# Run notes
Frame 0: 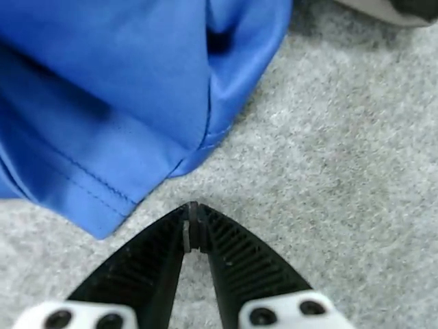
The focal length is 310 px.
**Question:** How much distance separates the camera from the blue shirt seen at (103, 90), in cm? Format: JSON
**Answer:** {"estimate_cm": 8.0}

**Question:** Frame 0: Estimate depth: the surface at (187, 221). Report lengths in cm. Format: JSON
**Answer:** {"estimate_cm": 11.5}

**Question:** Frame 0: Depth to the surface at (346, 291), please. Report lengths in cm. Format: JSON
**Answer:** {"estimate_cm": 14.4}

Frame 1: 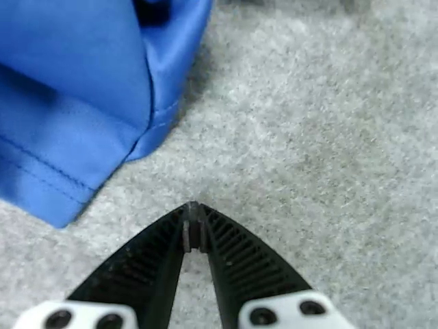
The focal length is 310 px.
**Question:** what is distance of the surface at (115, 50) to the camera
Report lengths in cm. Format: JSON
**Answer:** {"estimate_cm": 7.8}

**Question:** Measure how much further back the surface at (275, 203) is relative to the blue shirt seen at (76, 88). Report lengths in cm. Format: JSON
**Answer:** {"estimate_cm": 4.4}

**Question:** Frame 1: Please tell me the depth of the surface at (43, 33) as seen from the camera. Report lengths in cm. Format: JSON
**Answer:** {"estimate_cm": 7.0}

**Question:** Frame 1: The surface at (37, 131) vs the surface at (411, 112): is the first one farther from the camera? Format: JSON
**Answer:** {"estimate": false}

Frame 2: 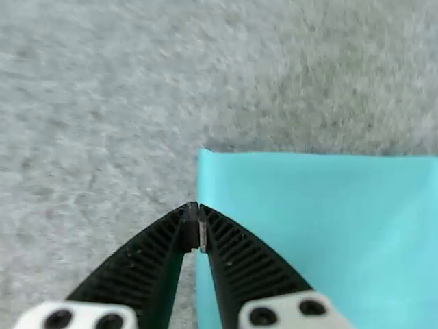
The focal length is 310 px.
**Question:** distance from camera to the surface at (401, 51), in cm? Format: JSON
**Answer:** {"estimate_cm": 20.1}

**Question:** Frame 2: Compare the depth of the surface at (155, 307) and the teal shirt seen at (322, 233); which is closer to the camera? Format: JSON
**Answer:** {"estimate": "surface at (155, 307)"}

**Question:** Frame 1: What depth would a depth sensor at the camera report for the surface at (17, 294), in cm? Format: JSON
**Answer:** {"estimate_cm": 12.4}

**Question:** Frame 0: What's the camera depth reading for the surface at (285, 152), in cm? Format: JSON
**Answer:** {"estimate_cm": 12.5}

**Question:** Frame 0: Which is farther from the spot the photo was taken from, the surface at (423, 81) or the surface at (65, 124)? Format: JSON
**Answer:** {"estimate": "surface at (423, 81)"}

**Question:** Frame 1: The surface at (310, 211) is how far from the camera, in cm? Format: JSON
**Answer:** {"estimate_cm": 13.2}

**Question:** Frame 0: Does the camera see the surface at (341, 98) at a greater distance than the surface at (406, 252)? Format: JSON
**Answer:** {"estimate": false}

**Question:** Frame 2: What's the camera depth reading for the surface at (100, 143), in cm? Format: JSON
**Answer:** {"estimate_cm": 18.6}

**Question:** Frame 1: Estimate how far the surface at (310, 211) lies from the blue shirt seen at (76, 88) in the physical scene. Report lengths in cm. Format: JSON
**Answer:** {"estimate_cm": 10.1}

